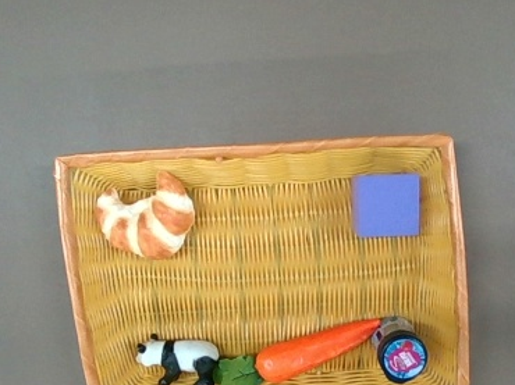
1. After rotating the image 180 degrees, does the block @ (384, 198) appear to the left of the croissant?
Yes
2. Cropping steadily from the left border, which object starts losing pixels first: the croissant or the block @ (384, 198)?
The croissant
